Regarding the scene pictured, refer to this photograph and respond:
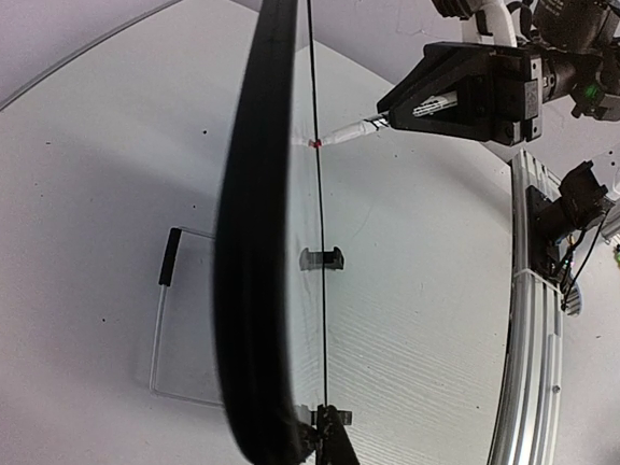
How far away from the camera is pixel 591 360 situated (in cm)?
46.1

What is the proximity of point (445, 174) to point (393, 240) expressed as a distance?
0.601ft

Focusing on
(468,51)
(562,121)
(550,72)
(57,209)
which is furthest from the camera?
(562,121)

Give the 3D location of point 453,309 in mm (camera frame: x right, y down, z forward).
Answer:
(174, 93, 415)

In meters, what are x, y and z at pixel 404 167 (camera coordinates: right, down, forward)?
(0.136, -0.094, 0.511)

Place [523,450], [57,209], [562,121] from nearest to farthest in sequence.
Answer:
1. [57,209]
2. [523,450]
3. [562,121]

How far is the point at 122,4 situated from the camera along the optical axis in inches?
18.50

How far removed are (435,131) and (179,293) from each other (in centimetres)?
25.0

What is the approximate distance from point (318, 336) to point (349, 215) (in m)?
0.153

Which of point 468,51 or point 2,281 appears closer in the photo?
point 468,51

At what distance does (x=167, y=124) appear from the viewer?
1.332 ft

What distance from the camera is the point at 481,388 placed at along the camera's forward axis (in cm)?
37.1

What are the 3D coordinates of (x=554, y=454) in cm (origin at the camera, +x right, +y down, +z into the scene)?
(32.6, 29.6, 34.9)

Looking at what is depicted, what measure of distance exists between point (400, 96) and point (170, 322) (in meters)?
0.258

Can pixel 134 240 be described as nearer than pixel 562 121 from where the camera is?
Yes

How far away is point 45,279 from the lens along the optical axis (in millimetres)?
270

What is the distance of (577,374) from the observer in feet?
1.423

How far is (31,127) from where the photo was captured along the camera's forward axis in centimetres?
33.6

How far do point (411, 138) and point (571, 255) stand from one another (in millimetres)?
354

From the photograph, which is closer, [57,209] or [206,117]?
[57,209]

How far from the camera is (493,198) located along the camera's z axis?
565mm

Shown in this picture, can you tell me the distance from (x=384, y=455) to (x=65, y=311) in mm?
319

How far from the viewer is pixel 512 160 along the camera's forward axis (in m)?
0.653
